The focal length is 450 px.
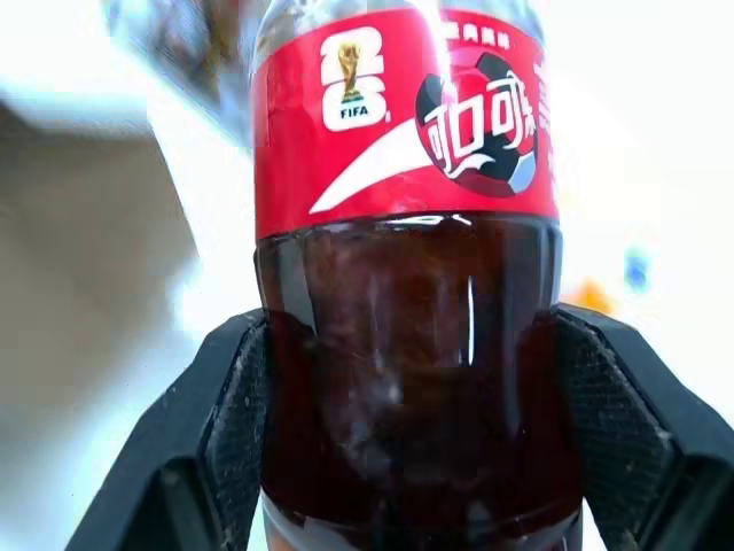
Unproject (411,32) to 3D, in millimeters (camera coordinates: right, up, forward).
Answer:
(9, 43, 79)

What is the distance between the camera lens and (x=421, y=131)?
0.078 metres

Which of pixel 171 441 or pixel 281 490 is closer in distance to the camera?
pixel 171 441

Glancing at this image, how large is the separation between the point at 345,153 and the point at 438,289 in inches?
1.15

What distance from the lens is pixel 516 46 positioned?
88 mm

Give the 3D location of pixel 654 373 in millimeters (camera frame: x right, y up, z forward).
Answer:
(45, -15, 68)

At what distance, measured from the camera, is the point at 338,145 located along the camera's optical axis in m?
0.081

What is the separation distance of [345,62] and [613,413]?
0.244ft

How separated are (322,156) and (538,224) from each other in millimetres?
42

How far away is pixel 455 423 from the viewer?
0.078 m

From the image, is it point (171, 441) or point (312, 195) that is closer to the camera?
point (171, 441)

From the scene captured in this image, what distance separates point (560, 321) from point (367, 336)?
0.039 m

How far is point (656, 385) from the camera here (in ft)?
0.217

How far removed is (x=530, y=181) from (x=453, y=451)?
51mm

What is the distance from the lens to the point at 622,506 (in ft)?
0.227

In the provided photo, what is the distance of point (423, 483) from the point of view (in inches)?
3.03

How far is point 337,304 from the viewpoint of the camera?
81 mm

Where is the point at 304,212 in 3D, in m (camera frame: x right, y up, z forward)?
(-0.010, 0.011, 0.083)

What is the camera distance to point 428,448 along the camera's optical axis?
0.255ft

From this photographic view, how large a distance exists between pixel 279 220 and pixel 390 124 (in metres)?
0.028
